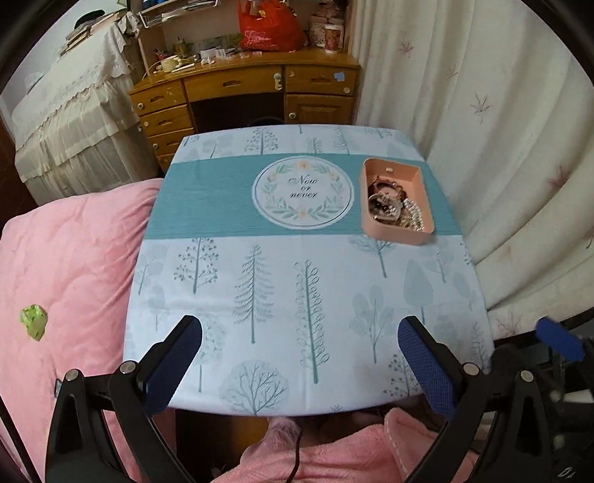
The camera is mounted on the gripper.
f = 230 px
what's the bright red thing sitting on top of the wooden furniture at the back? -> It looks like a red plastic bag.
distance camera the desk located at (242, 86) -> Close to 91.8 centimeters.
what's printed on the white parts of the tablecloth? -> Blue-green trees
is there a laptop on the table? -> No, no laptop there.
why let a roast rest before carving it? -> Resting lets the juices settle back into the meat so it stays moist.
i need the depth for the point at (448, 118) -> 39.6 centimeters.
